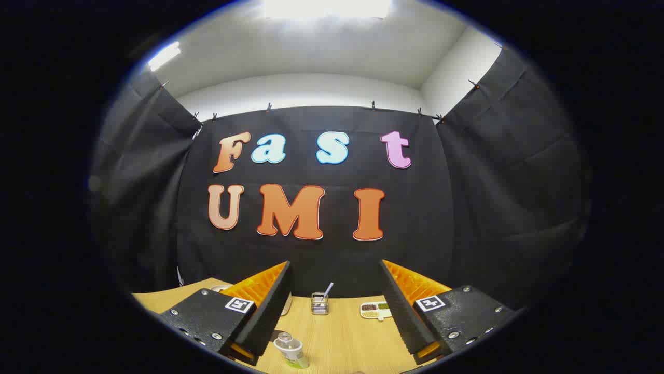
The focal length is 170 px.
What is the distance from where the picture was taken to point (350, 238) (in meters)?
0.78

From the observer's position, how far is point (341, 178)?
0.87 m

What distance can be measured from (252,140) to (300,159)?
1.371 ft

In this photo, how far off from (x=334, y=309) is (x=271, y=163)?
0.91 meters

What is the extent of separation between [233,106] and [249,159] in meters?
1.37

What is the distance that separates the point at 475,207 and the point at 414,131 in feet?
2.30

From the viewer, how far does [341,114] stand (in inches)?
41.57

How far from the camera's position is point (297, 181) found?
86.2 cm

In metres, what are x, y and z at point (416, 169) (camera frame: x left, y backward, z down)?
(-0.466, -0.905, -0.160)

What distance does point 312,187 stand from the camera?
0.84 meters

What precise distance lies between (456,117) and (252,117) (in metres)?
1.54

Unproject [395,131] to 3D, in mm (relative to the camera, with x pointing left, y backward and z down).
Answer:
(-390, -1003, -466)

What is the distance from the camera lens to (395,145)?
956mm

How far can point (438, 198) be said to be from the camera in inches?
33.15

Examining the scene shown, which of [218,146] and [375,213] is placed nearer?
[375,213]

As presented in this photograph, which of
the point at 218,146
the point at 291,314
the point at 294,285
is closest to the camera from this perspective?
the point at 291,314

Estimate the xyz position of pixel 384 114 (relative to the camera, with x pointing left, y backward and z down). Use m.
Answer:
(-0.347, -1.070, -0.658)

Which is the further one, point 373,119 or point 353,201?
point 373,119

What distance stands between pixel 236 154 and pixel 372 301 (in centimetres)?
125.3

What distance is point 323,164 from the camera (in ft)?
2.93

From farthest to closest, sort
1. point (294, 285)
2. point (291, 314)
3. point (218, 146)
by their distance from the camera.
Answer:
point (218, 146), point (294, 285), point (291, 314)

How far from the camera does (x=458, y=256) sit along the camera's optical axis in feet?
2.27

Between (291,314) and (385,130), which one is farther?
(385,130)
